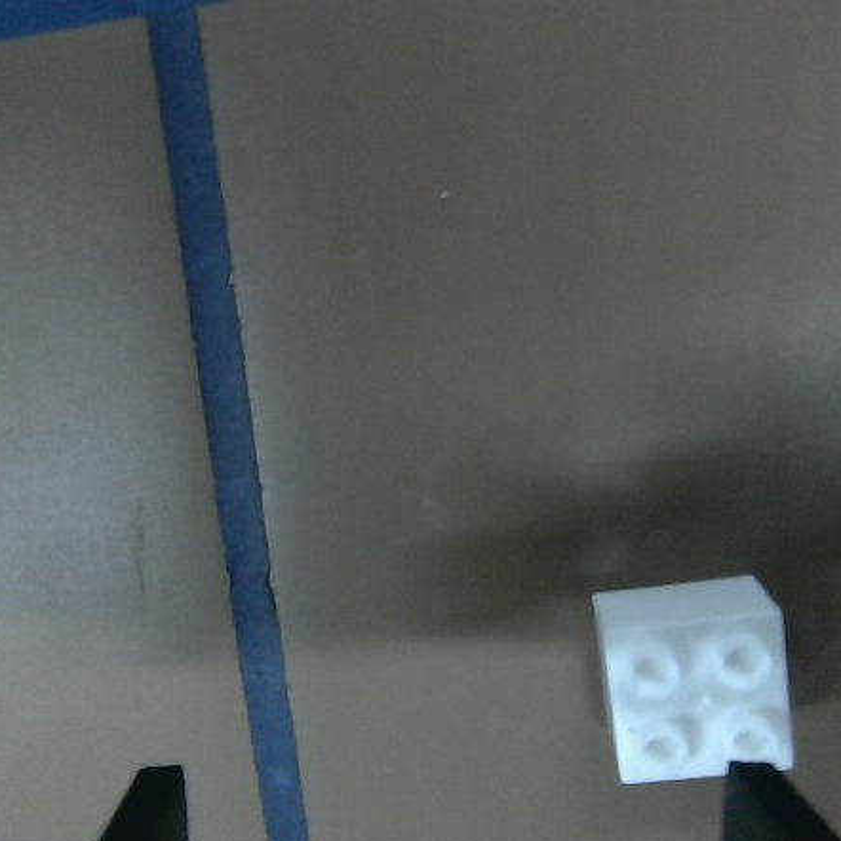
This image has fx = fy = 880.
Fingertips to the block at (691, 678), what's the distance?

Estimated at 4.7 cm.

